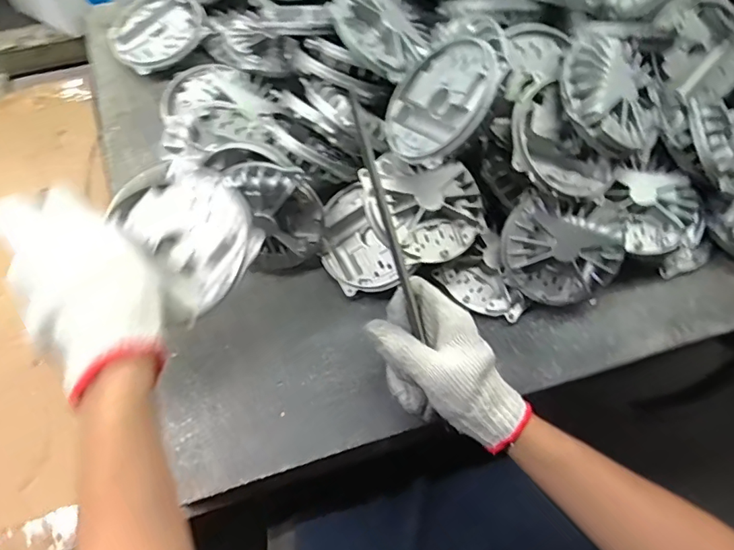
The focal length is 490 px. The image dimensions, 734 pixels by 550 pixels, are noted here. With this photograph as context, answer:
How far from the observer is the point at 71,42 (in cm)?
67.8

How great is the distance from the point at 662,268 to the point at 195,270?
0.458 m

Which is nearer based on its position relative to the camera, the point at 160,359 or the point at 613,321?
the point at 160,359

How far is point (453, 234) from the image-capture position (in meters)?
0.449

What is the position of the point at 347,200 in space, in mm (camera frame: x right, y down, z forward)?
(-20, -75, 500)

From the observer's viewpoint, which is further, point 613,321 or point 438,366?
point 613,321

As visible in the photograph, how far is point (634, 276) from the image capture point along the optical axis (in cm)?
52.6

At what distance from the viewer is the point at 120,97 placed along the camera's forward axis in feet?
1.931

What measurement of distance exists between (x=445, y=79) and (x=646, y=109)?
194 mm

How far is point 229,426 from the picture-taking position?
17.77 inches

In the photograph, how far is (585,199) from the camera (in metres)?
0.434

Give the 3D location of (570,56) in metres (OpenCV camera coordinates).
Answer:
(0.173, -0.187, 0.422)

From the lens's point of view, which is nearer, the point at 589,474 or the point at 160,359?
the point at 160,359

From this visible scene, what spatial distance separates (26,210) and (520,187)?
401 millimetres

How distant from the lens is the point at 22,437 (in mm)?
510

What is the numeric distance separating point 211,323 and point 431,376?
0.226m

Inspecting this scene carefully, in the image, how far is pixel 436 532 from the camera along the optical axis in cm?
54.5

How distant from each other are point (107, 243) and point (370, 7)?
31.7cm

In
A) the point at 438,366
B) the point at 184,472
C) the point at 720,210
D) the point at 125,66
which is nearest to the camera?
the point at 438,366

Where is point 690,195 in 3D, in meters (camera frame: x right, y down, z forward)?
(0.307, -0.076, 0.469)

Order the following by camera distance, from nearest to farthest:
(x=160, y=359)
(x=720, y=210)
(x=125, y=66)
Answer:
1. (x=160, y=359)
2. (x=720, y=210)
3. (x=125, y=66)

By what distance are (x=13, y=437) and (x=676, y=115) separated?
2.398 ft

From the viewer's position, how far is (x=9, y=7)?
704 mm
